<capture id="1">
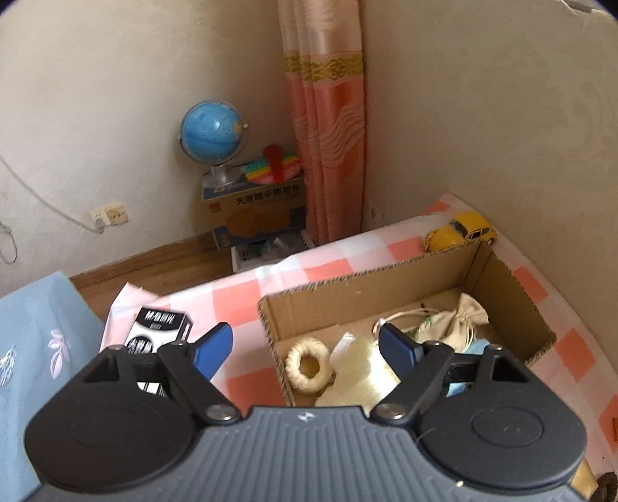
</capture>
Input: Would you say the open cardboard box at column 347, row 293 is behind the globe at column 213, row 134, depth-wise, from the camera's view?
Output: no
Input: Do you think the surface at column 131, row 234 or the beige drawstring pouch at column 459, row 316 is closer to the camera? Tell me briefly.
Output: I'd say the beige drawstring pouch at column 459, row 316.
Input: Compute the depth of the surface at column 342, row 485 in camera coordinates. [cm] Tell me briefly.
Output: The camera is 3.8 centimetres from the surface at column 342, row 485.
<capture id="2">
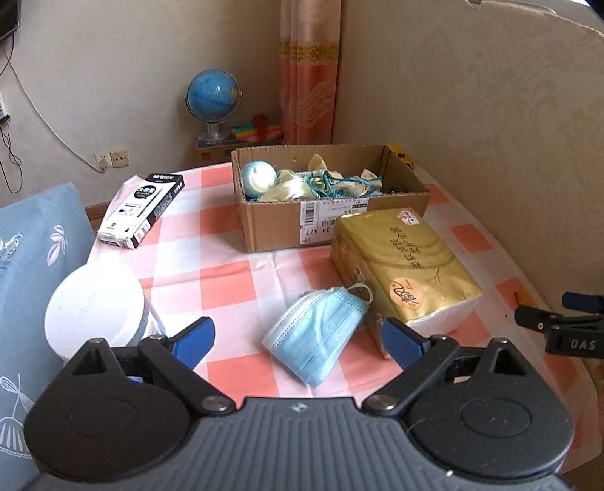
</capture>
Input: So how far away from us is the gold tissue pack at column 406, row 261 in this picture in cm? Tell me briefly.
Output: 22.9 centimetres or so.
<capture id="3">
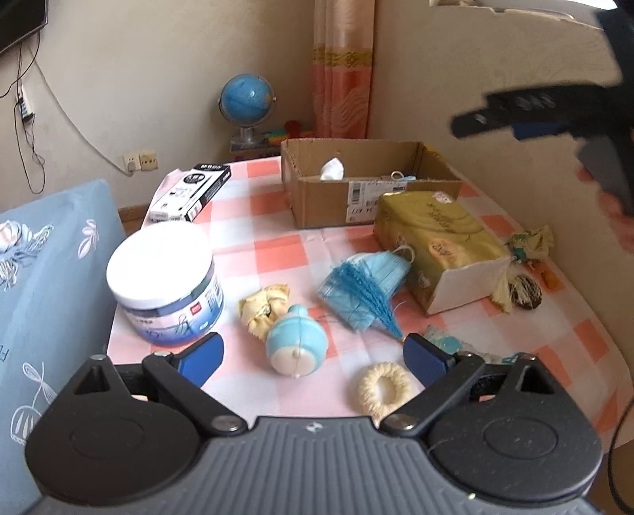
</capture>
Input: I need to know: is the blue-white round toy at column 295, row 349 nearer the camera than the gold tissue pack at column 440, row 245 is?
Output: yes
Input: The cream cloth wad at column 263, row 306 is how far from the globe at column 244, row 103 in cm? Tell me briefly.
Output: Estimated: 95.0 centimetres.
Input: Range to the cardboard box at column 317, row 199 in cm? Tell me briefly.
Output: Depth: 33.0 centimetres.
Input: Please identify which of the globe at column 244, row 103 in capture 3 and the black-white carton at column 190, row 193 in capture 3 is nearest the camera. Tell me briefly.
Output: The black-white carton is in front.
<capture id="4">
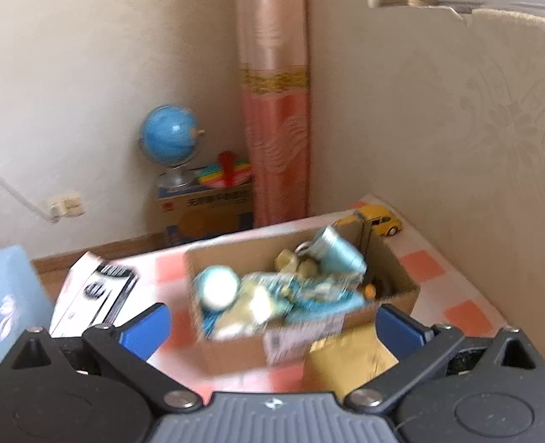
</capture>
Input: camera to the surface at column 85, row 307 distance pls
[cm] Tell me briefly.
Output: Depth: 34.1 centimetres.
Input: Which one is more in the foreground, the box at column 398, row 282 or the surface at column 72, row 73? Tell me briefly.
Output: Looks like the box at column 398, row 282.
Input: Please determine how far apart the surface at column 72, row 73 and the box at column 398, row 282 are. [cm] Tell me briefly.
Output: Somewhere around 119.2 centimetres.
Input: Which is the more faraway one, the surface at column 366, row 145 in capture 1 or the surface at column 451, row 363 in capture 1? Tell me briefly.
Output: the surface at column 366, row 145 in capture 1
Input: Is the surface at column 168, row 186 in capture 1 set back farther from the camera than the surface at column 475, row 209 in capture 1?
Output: yes
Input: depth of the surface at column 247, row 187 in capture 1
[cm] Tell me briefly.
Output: Depth: 86.9 centimetres.
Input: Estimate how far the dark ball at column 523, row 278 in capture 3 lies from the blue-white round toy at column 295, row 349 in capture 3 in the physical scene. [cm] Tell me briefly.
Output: About 27.4 centimetres.
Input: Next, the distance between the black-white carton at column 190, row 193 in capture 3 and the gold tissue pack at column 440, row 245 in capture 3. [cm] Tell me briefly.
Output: 33.9 centimetres or so.
